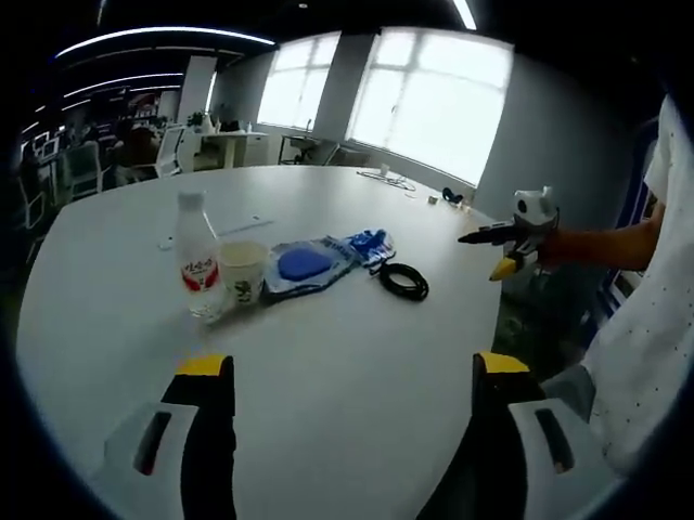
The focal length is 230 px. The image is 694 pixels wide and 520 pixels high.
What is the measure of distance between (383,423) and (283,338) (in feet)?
0.55

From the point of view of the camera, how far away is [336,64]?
2.38 meters

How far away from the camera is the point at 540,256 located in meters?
0.30

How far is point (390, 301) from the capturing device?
40.7 cm

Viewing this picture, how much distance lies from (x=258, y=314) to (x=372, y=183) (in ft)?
3.72

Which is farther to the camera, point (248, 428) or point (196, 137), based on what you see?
point (196, 137)

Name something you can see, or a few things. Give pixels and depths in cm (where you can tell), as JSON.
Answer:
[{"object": "coiled black cable", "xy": [407, 283]}, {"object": "white round table", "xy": [347, 356], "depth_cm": 28.3}, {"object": "red label", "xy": [200, 278], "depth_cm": 21.5}, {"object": "blue patterned packet", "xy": [369, 247], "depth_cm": 52.8}, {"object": "paper cup", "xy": [243, 272], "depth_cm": 26.5}]

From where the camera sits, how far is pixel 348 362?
276mm

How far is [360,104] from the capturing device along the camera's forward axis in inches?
98.20

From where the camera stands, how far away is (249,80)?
3.54 meters

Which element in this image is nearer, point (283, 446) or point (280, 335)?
point (283, 446)

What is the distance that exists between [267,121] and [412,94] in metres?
2.91

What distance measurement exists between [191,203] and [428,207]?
1.14m

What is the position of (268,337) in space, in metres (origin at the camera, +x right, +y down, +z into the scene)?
(-0.113, 0.106, 0.274)

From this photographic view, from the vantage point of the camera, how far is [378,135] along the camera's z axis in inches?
98.83

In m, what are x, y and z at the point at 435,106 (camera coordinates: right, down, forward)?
(0.899, -1.660, 1.984)

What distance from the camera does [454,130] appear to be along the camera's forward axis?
77.27 inches
